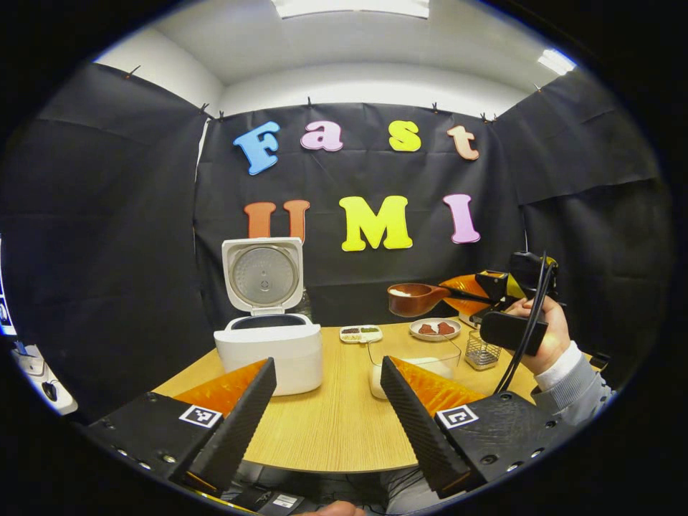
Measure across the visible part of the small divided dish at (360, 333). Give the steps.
Actual span ≈ 15.6 cm
Edge pixels: (339, 334), (383, 334)
Span in the image = 383 - 339 = 44 px
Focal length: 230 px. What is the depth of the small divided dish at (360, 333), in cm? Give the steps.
Depth = focal length × actual span / span in the image = 230 × 15.6 / 44 = 81.5 cm
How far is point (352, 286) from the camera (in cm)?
102.2
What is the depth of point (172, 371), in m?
0.674
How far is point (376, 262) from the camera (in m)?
1.031
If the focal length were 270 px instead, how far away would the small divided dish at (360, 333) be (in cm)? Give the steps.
Depth = focal length × actual span / span in the image = 270 × 15.6 / 44 = 95.7 cm
